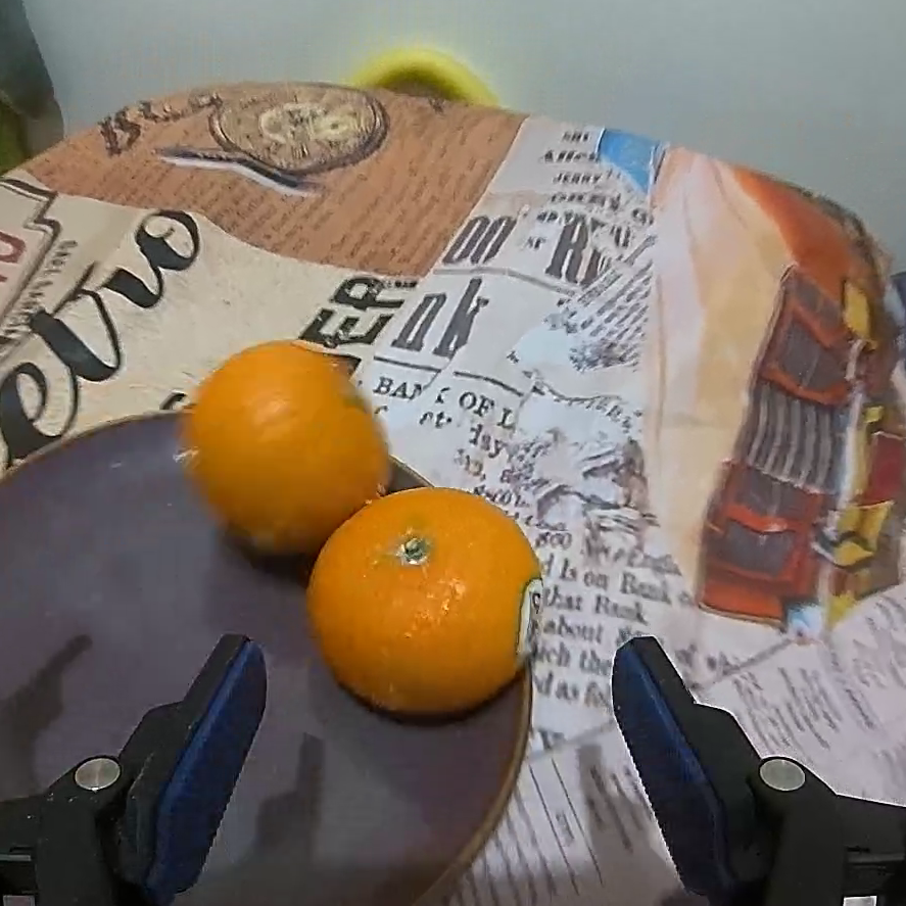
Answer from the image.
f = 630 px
Prompt: How wide should I open the fingers to get around the yellow fruit at (422, 593)? Answer in a sentence.
Response: The yellow fruit at (422, 593) is roughly 5.9 centimetres across.

Prompt: Depth of the dark purple plate at (76, 599) from the viewer? Answer in a sentence.
Response: The distance from the camera to the dark purple plate at (76, 599) is 18.1 centimetres.

Prompt: What's the range from the camera to the newspaper-print cloth at (632, 340)? Answer in a sentence.
Response: In camera coordinates, the newspaper-print cloth at (632, 340) has a depth of 27.8 centimetres.

